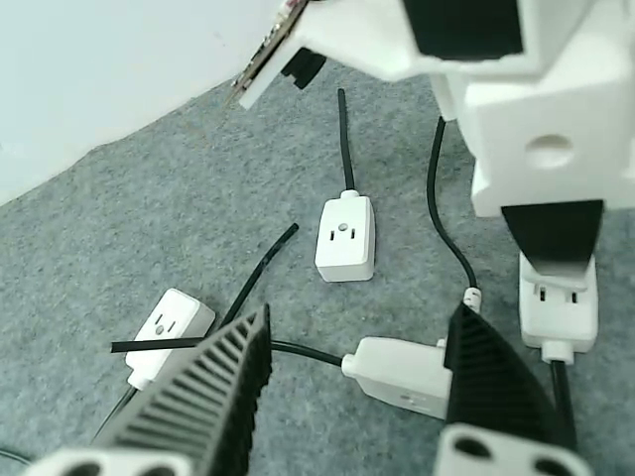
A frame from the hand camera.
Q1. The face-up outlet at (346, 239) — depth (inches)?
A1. About 9.7 in from the camera.

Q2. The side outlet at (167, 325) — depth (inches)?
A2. About 9.9 in from the camera.

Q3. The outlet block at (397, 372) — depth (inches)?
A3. About 7.3 in from the camera.

